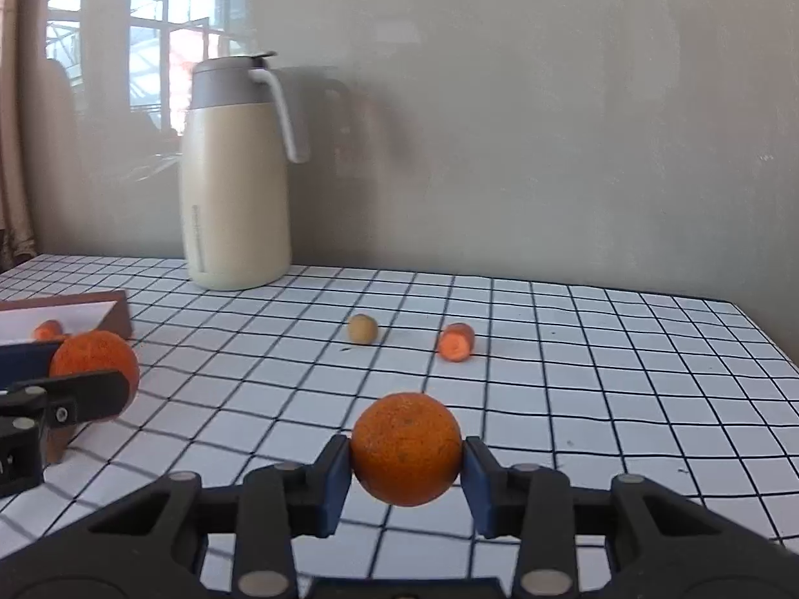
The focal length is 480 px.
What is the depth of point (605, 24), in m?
0.452
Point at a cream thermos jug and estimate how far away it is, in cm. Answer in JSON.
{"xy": [241, 120], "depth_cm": 46.3}
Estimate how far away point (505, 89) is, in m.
0.513
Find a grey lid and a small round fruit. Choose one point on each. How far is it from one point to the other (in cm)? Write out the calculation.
Grey lid: at (219, 80), depth ≈ 44.0 cm
Small round fruit: at (405, 443), depth ≈ 12.9 cm
Gap in the image plane ≈ 36.4 cm
Depth gap = 44.0 - 12.9 = 31.1 cm
Distance = √(gap in the image plane² + depth gap²) = √(36.4² + 31.1²) = 47.9 cm
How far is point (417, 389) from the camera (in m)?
0.359
